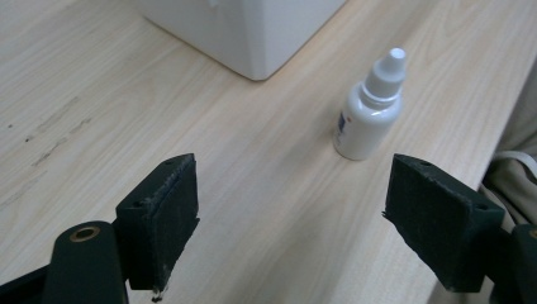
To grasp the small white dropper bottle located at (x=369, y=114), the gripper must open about 2.9 centimeters.
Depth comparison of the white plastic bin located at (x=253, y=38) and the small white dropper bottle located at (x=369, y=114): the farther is the white plastic bin.
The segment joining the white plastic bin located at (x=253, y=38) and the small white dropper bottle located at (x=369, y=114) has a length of 8.8 centimeters.
